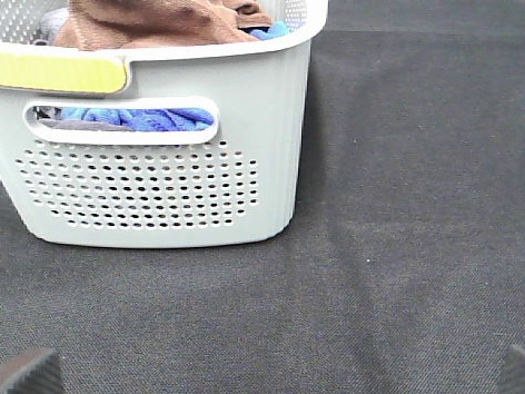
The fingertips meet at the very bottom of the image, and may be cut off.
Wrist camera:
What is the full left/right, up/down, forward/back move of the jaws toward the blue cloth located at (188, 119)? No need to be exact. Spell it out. Left: sixty-four millimetres, then up: thirteen millimetres, then forward: three hundred thirteen millimetres
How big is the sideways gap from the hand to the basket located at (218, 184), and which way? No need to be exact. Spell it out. Left: forty-three millimetres
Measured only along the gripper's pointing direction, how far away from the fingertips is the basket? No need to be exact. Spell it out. Two hundred ninety-seven millimetres
